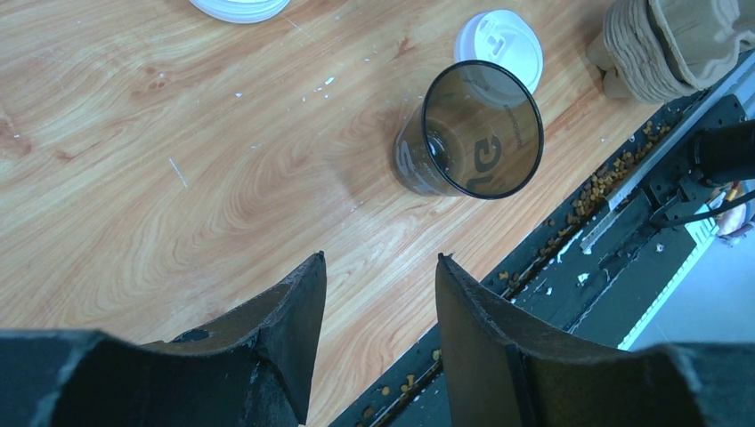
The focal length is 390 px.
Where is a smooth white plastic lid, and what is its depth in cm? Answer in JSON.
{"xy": [496, 39], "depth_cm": 34.0}
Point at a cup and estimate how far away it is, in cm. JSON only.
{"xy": [467, 149], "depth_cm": 31.8}
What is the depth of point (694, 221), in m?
0.432
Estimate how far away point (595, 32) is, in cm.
40.8
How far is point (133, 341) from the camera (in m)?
0.248
